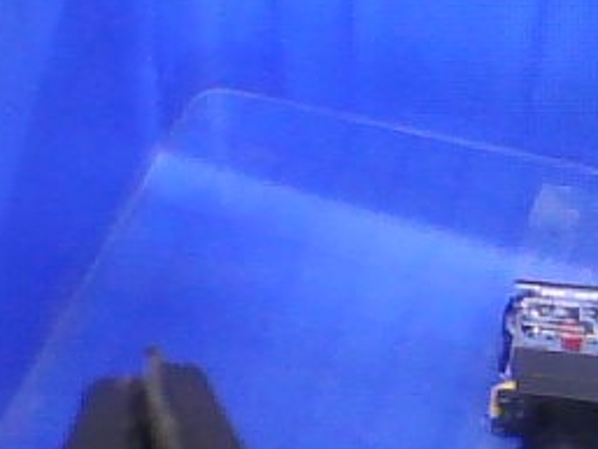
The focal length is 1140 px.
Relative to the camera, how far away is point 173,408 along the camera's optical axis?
0.104 metres

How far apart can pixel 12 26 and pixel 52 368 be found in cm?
12.0

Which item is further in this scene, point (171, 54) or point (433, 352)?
point (171, 54)

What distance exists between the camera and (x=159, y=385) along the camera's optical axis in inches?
4.31

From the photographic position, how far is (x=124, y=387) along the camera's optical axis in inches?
4.32

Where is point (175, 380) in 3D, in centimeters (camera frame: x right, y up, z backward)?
(-1.2, -1.5, -11.2)

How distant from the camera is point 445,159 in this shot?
41.3 cm

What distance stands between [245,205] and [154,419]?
307mm

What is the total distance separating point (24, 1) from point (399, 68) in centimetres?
14.3

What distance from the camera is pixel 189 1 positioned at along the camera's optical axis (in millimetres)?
400

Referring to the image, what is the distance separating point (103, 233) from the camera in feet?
1.302

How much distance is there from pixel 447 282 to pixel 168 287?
0.092 metres

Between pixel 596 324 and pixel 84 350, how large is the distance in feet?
0.516

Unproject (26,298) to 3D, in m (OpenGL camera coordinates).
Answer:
(-0.085, -0.024, -0.353)

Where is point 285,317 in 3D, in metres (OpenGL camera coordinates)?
(-0.005, -0.030, -0.380)

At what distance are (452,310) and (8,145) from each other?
153 millimetres

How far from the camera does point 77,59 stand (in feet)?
1.137

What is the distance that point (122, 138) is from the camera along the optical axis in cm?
39.4

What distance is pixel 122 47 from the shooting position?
1.232 ft

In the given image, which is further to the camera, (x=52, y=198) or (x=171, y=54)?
(x=171, y=54)
